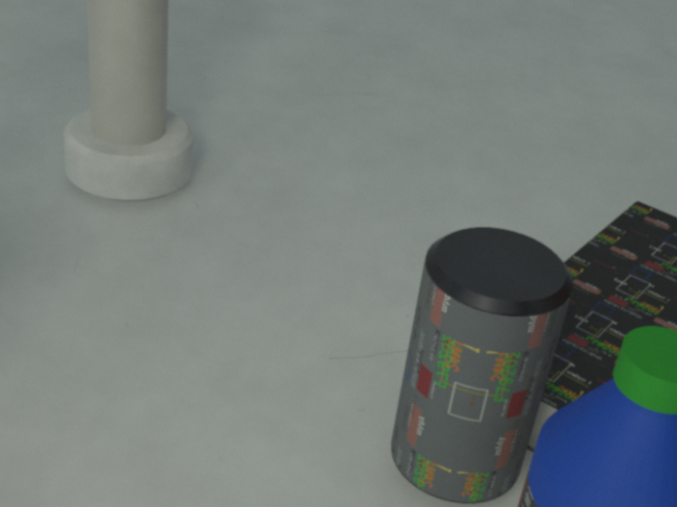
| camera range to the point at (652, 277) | 0.62 metres |
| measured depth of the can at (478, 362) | 0.45 metres |
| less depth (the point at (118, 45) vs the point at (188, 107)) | The point at (118, 45) |
